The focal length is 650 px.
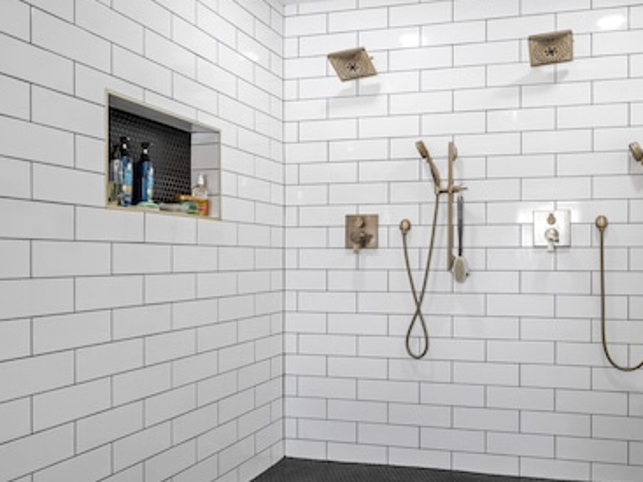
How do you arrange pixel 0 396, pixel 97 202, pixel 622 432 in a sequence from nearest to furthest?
pixel 0 396, pixel 97 202, pixel 622 432

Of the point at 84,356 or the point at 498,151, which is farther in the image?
the point at 498,151

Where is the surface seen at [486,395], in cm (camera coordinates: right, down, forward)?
(82, 76, 310)

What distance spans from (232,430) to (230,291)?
640 mm

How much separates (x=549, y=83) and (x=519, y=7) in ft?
1.34

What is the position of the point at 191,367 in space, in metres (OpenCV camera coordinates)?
(-0.53, 0.52, 2.76)

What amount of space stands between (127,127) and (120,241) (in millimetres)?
541

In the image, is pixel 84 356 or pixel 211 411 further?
pixel 211 411

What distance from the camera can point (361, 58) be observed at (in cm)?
319

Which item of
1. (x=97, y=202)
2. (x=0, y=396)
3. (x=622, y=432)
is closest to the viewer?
(x=0, y=396)

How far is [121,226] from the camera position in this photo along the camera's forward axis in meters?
2.39

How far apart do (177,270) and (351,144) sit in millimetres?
1198

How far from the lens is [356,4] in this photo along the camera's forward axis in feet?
11.2

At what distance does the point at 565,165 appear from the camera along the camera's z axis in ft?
9.76

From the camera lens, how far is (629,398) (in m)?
2.85

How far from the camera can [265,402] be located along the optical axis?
10.9 ft

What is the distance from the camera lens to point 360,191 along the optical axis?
11.1ft

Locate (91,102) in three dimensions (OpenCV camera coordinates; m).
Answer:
(-0.75, -0.46, 2.28)

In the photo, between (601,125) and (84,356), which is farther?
(601,125)

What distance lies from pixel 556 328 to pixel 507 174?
786 millimetres

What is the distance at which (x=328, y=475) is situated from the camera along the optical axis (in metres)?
3.19

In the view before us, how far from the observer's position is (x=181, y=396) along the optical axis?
2697mm

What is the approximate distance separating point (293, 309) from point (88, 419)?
1.44 m
